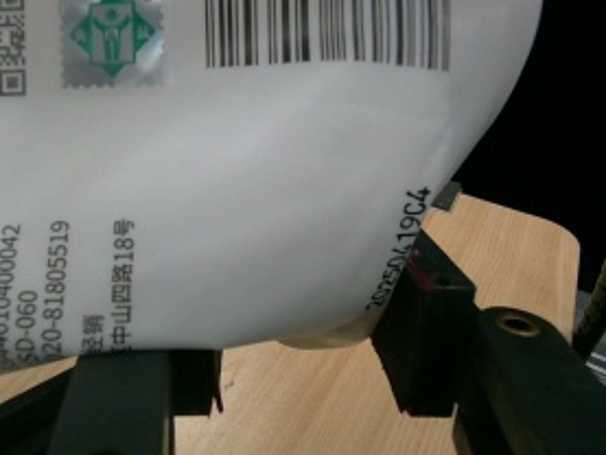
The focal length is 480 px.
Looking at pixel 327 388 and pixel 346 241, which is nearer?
pixel 346 241

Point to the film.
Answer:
[145,243]

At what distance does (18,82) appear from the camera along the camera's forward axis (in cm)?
5.8

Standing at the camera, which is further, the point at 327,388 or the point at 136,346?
the point at 327,388

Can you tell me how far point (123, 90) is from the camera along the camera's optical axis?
6.0 centimetres

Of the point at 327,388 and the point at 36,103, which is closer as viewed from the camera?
the point at 36,103

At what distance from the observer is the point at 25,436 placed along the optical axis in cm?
6.0

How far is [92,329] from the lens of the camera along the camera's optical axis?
0.190 feet

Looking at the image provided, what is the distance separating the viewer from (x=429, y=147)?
0.066 metres

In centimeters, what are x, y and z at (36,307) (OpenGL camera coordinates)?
(-3.4, -1.0, -5.7)

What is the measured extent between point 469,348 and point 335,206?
3.3 cm

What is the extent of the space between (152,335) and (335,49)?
1.73 inches

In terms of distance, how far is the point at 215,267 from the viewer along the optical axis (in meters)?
0.060

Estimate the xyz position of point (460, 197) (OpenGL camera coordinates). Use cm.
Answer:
(11.8, 2.3, -37.5)

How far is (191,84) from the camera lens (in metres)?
0.061

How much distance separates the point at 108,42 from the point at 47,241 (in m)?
0.027

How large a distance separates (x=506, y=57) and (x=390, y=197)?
24 millimetres

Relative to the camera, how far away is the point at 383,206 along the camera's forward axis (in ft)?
0.216
